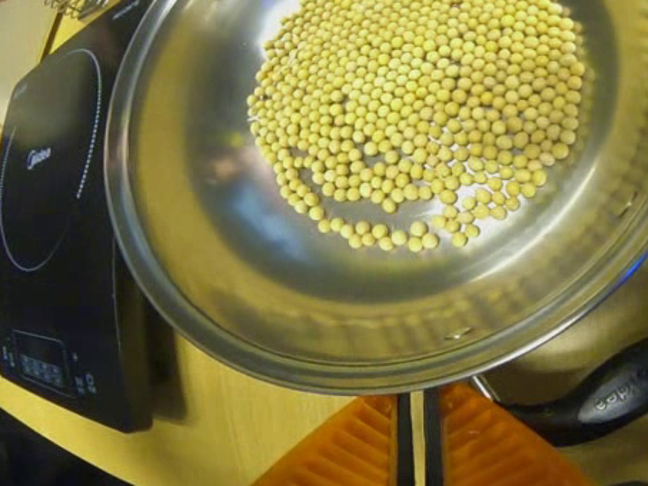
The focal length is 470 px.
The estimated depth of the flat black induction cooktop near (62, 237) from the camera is 29.9 centimeters.
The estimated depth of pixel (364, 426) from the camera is 11.4 centimeters.
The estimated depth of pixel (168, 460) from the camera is 30.0 centimeters.
